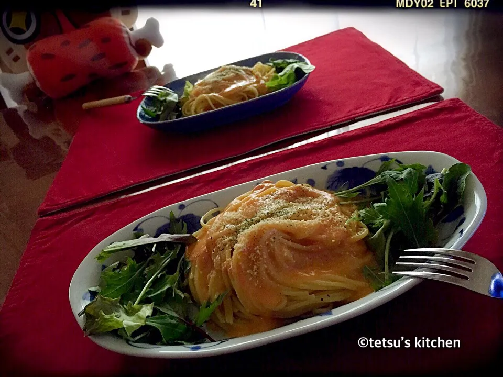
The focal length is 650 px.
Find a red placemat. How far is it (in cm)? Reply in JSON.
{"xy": [312, 109], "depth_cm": 70.3}
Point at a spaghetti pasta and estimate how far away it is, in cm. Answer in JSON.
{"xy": [279, 257], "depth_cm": 49.2}
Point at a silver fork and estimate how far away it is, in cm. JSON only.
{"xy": [156, 91], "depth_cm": 75.0}
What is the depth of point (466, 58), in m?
0.72
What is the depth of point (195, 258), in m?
0.52
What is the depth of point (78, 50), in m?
0.83
